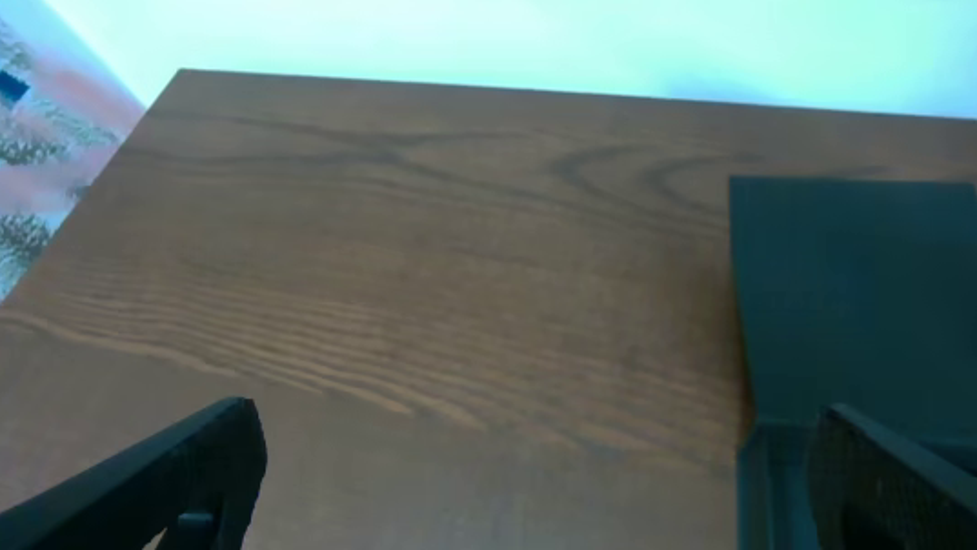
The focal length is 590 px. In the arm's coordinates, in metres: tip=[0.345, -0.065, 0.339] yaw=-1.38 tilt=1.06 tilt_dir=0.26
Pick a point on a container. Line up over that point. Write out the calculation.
Container: at (863, 305)
Spot straight below the gripper: below the image
Gap right in the image ≈ 0.204 m
Gap up in the image ≈ 0.165 m
Image right, in the arm's axes = (cos(yaw), sin(yaw)) = (cos(-1.38), sin(-1.38)) = (0.190, -0.982)
Image up, in the arm's axes = (-sin(yaw), cos(yaw)) = (0.982, 0.190)
Move = gap right × image right + gap up × image up = 0.204 × (0.190, -0.982) + 0.165 × (0.982, 0.190) = (0.201, -0.169) m
New position = tip + move = (0.345, -0.065) + (0.201, -0.169) = (0.546, -0.234) m
Length of the move = √(0.201² + (-0.169)²) = 0.263 m
Lined up to begin with (within 0.02 m)? 0.263 ≥ 0.02, so no
